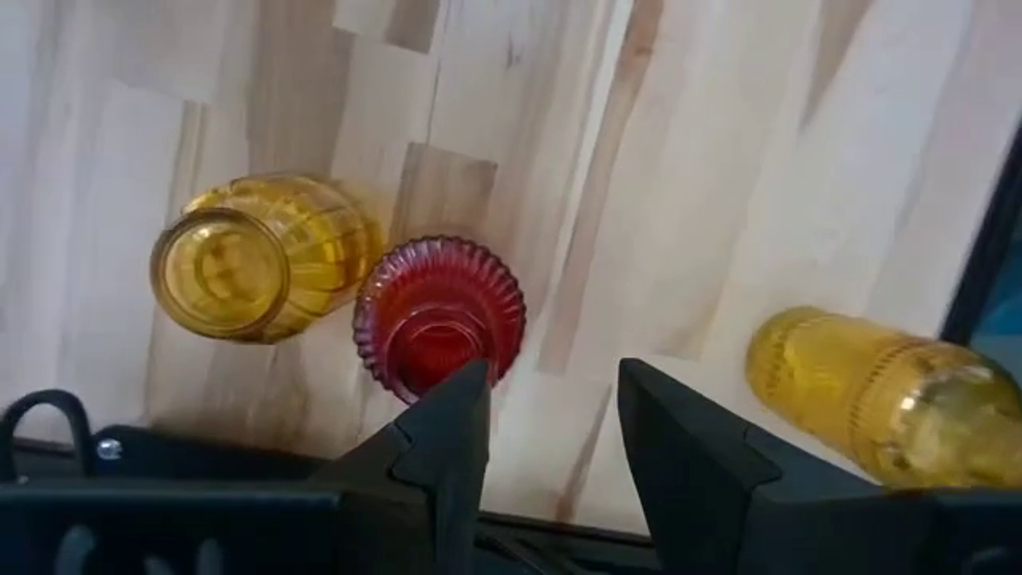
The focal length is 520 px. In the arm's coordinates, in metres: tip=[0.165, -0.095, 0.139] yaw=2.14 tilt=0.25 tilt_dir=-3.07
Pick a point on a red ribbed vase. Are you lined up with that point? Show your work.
Red ribbed vase: at (439, 312)
Where the gripper would land: (498, 290)
Offset right in the image ≈ -0.026 m
Offset up in the image ≈ 0.009 m (measured parallel to the ground, though from here the point appears below the landing spot)
Image right, in the arm's axes = (cos(yaw), sin(yaw)) = (cos(2.14), sin(2.14)) = (-0.539, 0.842)
Image up, in the arm's axes = (-sin(yaw), cos(yaw)) = (-0.842, -0.539)
Move = offset right × image right + offset up × image up = -0.026 × (-0.539, 0.842) + 0.009 × (-0.842, -0.539) = (0.006, -0.027) m
New position = tip + move = (0.165, -0.095) + (0.006, -0.027) = (0.171, -0.122) m
Distance to move = √(0.006² + (-0.027)²) = 0.028 m
Lined up (within 0.02 m)? 0.028 ≥ 0.02, so no
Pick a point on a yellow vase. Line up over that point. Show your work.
Yellow vase: at (257, 257)
Where the gripper would land: (498, 290)
Offset right in the image ≈ -0.078 m
Offset up in the image ≈ 0.024 m
Image right, in the arm's axes = (cos(yaw), sin(yaw)) = (cos(2.14), sin(2.14)) = (-0.539, 0.842)
Image up, in the arm's axes = (-sin(yaw), cos(yaw)) = (-0.842, -0.539)
Move = offset right × image right + offset up × image up = -0.078 × (-0.539, 0.842) + 0.024 × (-0.842, -0.539) = (0.022, -0.079) m
New position = tip + move = (0.165, -0.095) + (0.022, -0.079) = (0.187, -0.174) m
Distance to move = √(0.022² + (-0.079)²) = 0.082 m
Already lined up (within 0.02 m)? 0.082 ≥ 0.02, so no
